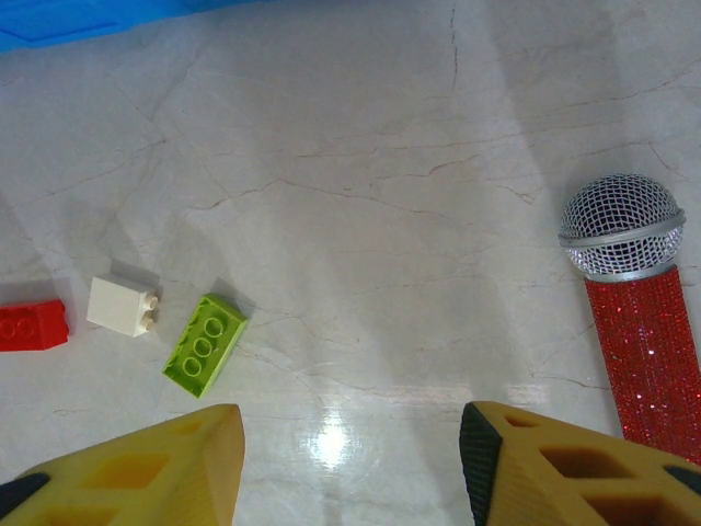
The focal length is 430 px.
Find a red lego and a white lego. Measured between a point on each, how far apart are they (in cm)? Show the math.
Red lego: pixel (30, 326), depth ~ 29.0 cm
White lego: pixel (123, 304), depth ~ 28.2 cm
Offset across the image ~ 7.0 cm
Depth offset = 29.0 - 28.2 = 0.8 cm
Total distance = sqrt(offset across the image**2 + depth offset**2) = sqrt(7.0**2 + 0.8**2) = 7.0 cm
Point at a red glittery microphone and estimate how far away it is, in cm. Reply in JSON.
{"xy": [624, 221], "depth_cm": 18.5}
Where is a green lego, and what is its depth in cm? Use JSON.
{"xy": [213, 331], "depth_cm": 27.8}
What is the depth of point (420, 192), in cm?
24.9
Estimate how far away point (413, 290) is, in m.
0.257
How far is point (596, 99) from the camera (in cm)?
22.4
